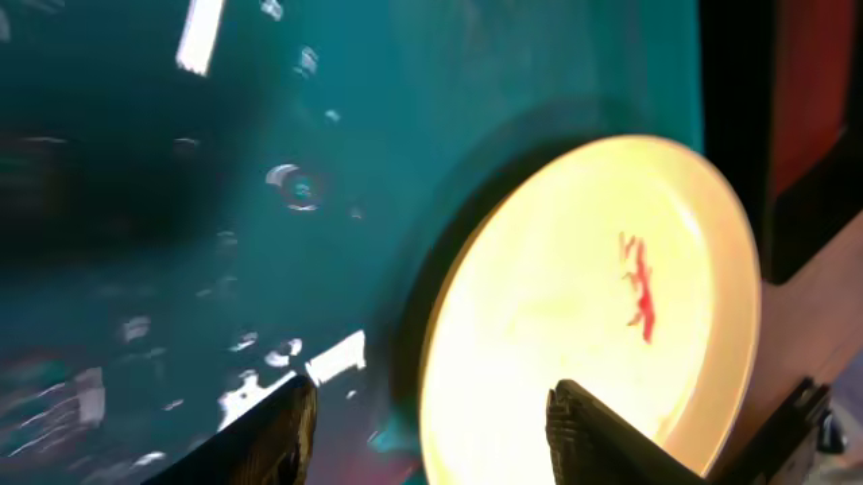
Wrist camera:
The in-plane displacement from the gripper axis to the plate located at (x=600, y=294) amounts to 7cm right and 3cm down.
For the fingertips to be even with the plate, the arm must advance 9cm.
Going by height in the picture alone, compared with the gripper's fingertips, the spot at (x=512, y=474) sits lower.
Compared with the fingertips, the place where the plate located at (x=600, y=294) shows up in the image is higher.
